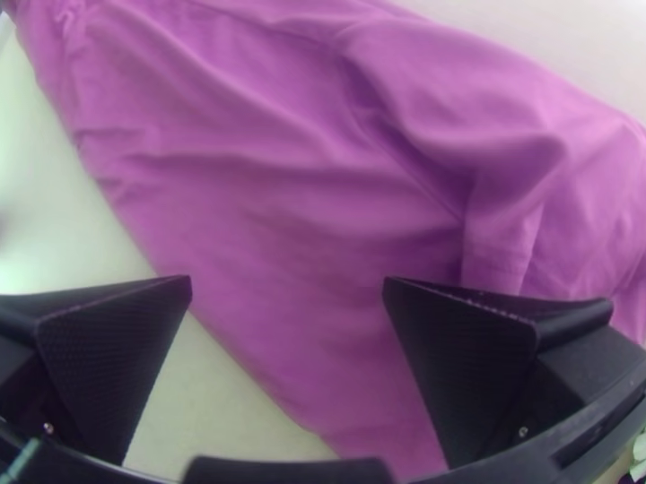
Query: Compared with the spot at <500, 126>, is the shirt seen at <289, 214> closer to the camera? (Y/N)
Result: N.
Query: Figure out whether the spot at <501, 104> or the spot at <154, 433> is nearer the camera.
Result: The spot at <501, 104>.
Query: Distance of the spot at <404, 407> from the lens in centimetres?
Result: 13.9 cm.
